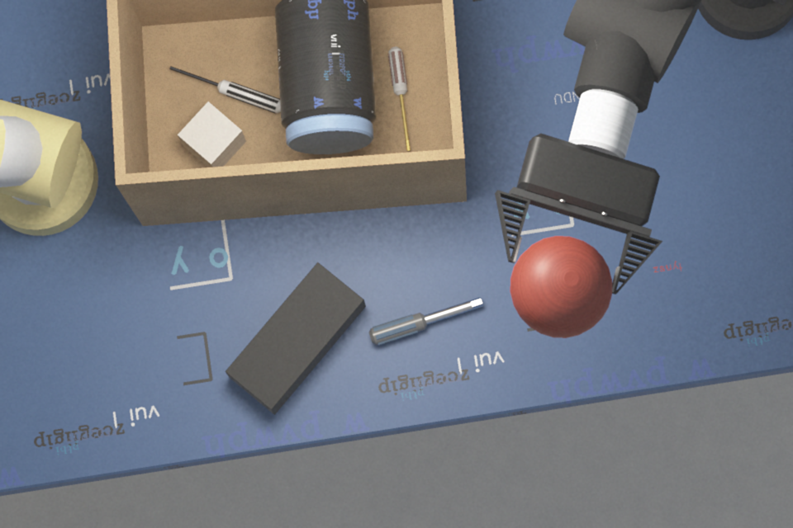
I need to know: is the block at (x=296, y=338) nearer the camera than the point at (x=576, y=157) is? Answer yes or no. no
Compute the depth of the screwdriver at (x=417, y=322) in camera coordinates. roughly 2.28 m
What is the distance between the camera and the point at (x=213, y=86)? roughly 2.34 m
